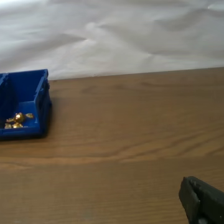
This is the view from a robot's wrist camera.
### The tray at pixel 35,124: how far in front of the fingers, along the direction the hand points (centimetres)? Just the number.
24.1

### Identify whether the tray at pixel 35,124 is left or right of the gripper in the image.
left

